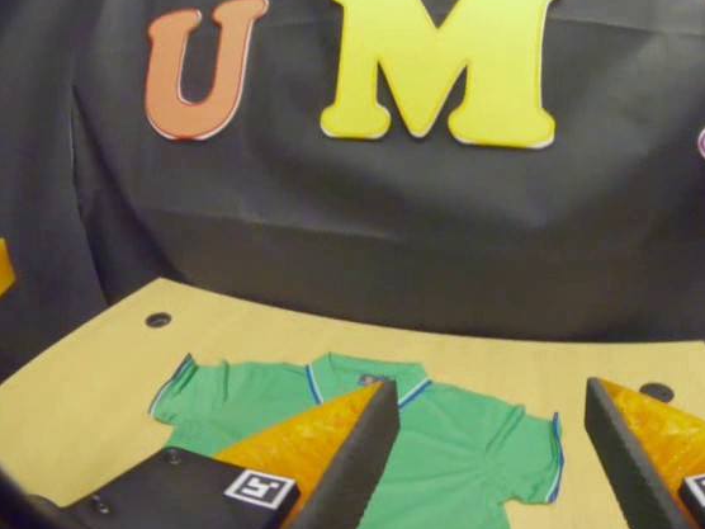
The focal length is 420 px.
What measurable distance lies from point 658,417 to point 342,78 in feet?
1.946

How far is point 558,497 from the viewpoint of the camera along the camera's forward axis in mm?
328

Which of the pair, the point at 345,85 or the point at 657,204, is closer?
the point at 657,204

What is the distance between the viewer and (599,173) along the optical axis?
45.7 cm

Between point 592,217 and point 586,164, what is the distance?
89 mm

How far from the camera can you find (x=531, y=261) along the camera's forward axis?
22.01 inches

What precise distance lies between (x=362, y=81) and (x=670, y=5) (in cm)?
47.4

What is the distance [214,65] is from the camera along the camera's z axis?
609mm

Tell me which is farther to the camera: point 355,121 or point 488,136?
point 355,121

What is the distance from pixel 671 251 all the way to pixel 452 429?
0.430 m

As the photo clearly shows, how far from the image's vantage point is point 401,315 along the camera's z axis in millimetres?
690

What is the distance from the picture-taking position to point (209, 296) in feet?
2.666

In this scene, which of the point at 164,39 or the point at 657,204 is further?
the point at 164,39

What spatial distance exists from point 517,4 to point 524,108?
17.4 cm

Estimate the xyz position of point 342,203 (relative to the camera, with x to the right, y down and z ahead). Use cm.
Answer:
(-1.6, -10.5, 62.6)

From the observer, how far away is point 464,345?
24.84 inches

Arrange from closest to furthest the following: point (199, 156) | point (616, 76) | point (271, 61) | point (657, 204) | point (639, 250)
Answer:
point (616, 76) < point (657, 204) < point (639, 250) < point (271, 61) < point (199, 156)

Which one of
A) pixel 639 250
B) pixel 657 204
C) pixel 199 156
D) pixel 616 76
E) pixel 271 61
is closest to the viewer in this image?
pixel 616 76

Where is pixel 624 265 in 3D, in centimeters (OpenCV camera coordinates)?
(39.8, 1.3, 50.7)

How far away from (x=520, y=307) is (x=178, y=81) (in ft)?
2.481

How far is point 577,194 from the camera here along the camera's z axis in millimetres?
482

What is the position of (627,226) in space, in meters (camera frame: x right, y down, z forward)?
(0.382, -0.053, 0.476)

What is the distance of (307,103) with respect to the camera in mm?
584
